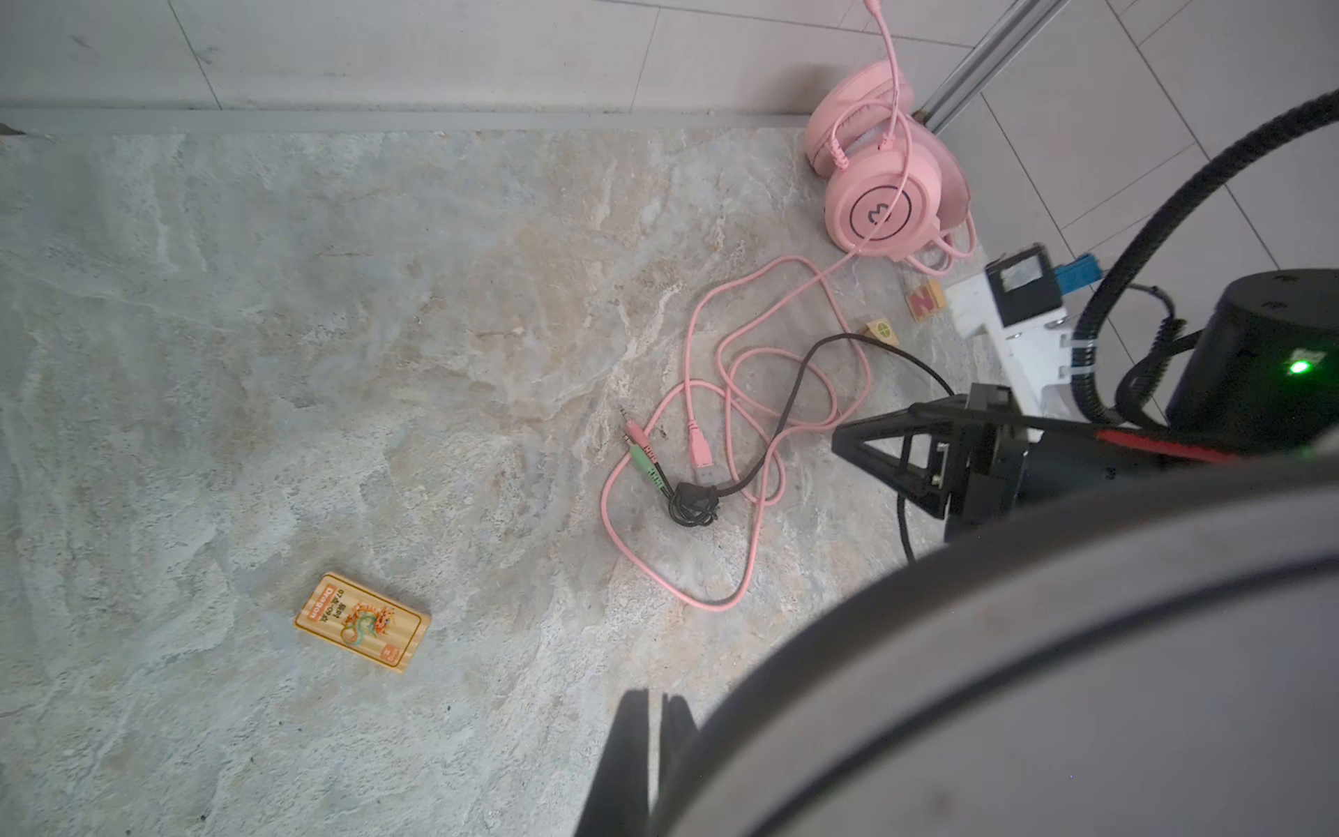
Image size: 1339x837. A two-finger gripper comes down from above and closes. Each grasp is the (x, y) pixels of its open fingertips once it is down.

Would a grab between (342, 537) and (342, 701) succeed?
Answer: Yes

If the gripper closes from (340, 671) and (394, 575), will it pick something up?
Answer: Yes

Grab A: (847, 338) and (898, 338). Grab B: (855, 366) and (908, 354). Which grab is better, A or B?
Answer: A

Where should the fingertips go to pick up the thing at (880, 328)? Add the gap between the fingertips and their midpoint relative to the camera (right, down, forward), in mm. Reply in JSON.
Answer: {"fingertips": [[859, 317], [891, 368]], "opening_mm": 56, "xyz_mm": [229, -95, 468]}

